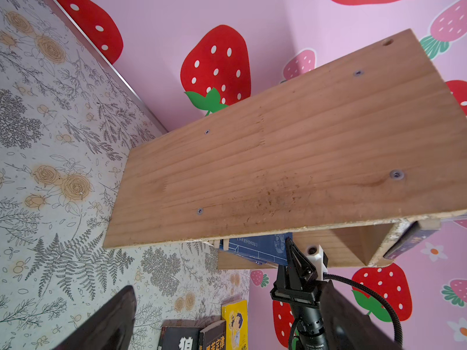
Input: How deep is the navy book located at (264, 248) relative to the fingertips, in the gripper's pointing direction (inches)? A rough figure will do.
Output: Approx. 7 in.
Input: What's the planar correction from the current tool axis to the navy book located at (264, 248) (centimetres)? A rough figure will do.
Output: Right by 5 cm / down by 15 cm.
